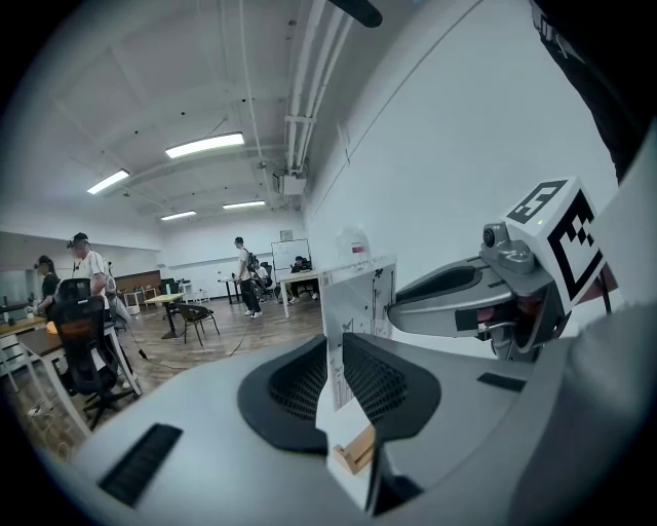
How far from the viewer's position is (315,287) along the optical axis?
388.6cm

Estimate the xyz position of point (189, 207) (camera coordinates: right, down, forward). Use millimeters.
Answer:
(-4209, -1621, 3558)

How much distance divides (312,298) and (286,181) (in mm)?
2758

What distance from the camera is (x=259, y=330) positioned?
2279 mm

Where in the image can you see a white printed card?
(358, 309)

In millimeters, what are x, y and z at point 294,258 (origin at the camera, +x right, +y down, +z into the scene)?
(-1132, -92, 4731)

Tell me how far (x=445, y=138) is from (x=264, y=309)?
3846mm

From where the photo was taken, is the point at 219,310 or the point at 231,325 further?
the point at 219,310

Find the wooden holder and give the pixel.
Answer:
[356, 453]

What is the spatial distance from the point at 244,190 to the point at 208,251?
229.6 cm

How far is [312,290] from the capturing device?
12.706 feet

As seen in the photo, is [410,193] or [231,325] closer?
[410,193]

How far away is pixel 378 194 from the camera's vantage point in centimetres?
123.9

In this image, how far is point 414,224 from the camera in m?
0.938

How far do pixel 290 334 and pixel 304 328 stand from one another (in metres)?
0.244

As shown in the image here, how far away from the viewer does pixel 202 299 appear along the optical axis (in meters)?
4.138

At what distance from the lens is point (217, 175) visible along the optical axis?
9.424 ft

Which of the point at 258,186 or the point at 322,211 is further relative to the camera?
the point at 258,186

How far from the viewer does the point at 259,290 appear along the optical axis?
3989mm
